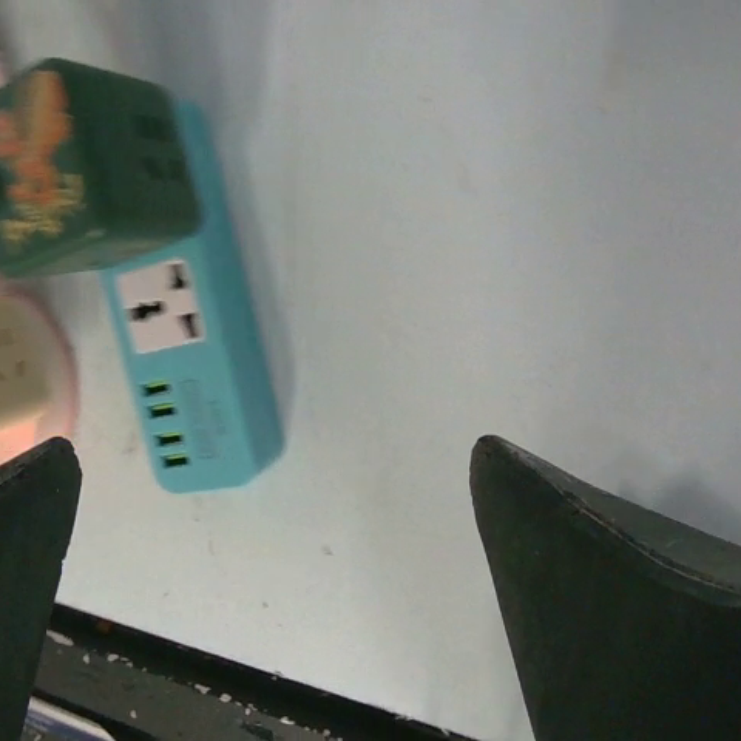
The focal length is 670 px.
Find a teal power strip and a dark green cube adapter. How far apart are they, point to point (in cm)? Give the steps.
Teal power strip: pixel (175, 292), depth ≈ 26.1 cm
Dark green cube adapter: pixel (70, 155), depth ≈ 19.5 cm
Offset across the image ≈ 3.9 cm
Depth offset = 26.1 − 19.5 = 6.6 cm
Total distance = √(offset across the image² + depth offset²) = √(3.9² + 6.6²) = 7.7 cm
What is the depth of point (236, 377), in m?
0.262
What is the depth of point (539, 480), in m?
0.111
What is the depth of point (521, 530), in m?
0.118
